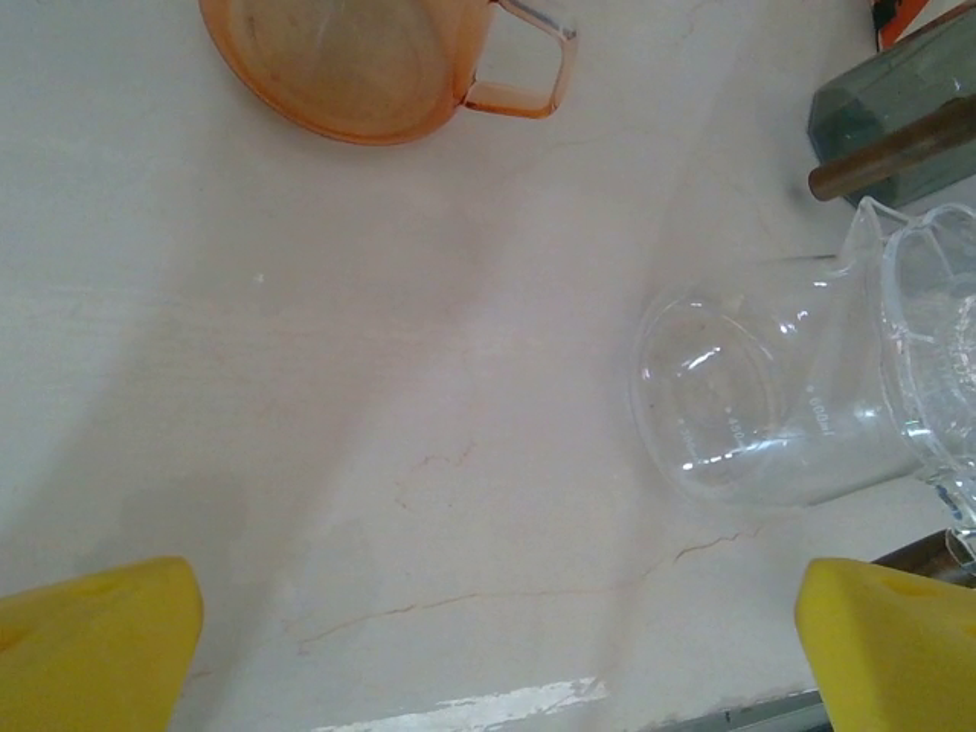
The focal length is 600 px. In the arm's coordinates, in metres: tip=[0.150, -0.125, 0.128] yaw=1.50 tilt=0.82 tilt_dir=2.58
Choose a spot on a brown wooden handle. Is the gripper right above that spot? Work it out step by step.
Brown wooden handle: at (947, 128)
Where the gripper would land: (336, 552)
Gap right in the picture ≈ 0.243 m
Gap up in the picture ≈ 0.178 m
Picture right, in the arm's axes = (cos(yaw), sin(yaw)) = (cos(1.50), sin(1.50)) = (0.071, 0.997)
Picture up, in the arm's axes = (-sin(yaw), cos(yaw)) = (-0.997, 0.071)
Move = gap right × picture right + gap up × picture up = 0.243 × (0.071, 0.997) + 0.178 × (-0.997, 0.071) = (-0.160, 0.255) m
Goal = tip + move = (0.150, -0.125) + (-0.160, 0.255) = (-0.010, 0.130) m
Length of the move = √((-0.160)² + 0.255²) = 0.301 m
Lined up (within 0.02 m)? 0.301 ≥ 0.02, so no
